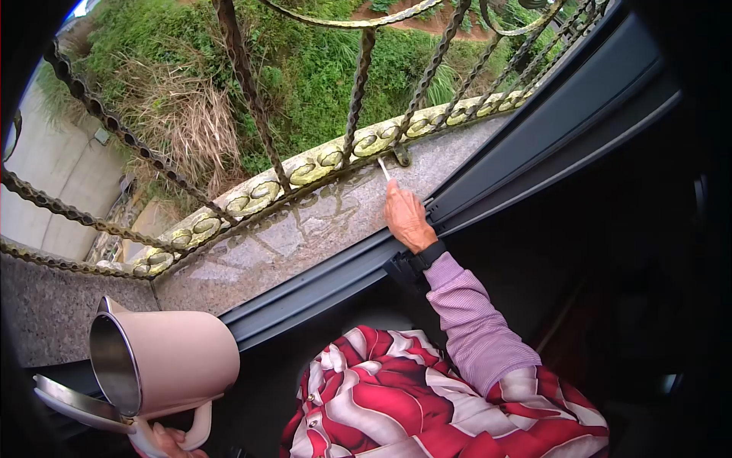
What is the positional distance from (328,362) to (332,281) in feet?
0.458

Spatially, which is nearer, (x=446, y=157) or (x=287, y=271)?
(x=287, y=271)

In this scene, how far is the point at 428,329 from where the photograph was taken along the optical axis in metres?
0.435

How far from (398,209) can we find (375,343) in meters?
0.220

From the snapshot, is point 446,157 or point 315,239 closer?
point 315,239

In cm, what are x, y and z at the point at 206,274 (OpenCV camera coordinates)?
(-29.1, 7.8, 39.4)

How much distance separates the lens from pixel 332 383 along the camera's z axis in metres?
0.279

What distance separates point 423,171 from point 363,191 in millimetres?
148

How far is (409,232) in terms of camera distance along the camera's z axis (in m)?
0.339

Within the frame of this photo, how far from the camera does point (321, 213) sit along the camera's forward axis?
44.7cm

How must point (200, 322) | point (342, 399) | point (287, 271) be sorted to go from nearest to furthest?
point (342, 399) < point (200, 322) < point (287, 271)

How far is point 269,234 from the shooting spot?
42.7cm

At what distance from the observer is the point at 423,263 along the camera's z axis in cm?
32.4

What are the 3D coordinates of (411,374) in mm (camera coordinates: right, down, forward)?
(65, 157, 224)

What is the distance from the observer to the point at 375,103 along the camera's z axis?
12.009 ft

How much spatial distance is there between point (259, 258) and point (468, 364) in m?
0.387

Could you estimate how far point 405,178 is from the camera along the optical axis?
48.4 centimetres

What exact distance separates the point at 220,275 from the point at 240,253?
0.063 metres

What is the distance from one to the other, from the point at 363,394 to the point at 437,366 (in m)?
0.124

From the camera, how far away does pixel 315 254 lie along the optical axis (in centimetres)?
42.9

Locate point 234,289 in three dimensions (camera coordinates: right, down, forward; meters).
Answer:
(-0.228, 0.104, 0.398)

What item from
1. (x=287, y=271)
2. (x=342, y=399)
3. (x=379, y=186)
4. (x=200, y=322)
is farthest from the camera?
(x=379, y=186)
